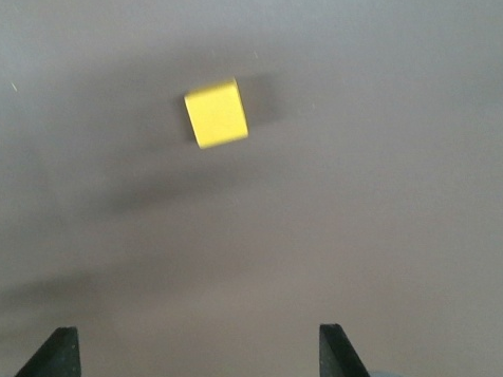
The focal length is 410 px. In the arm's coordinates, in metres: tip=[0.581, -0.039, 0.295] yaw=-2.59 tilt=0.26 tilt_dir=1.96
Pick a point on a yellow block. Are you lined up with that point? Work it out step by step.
Yellow block: pixel (217, 115)
Spot straight below the gripper: (225, 137)
Error right in the picture ≈ -0.006 m
Error up in the picture ≈ 0.033 m
Picture right, in the arm's axes = (cos(yaw), sin(yaw)) = (cos(-2.59), sin(-2.59)) = (-0.852, -0.524)
Picture up, in the arm's axes = (-sin(yaw), cos(yaw)) = (0.524, -0.852)
Move = error right × picture right + error up × picture up = -0.006 × (-0.852, -0.524) + 0.033 × (0.524, -0.852) = (0.022, -0.025) m
New position = tip + move = (0.581, -0.039) + (0.022, -0.025) = (0.603, -0.064) m
Distance to move = √(0.022² + (-0.025)²) = 0.033 m
Lined up (within 0.02 m)? 0.033 ≥ 0.02, so no
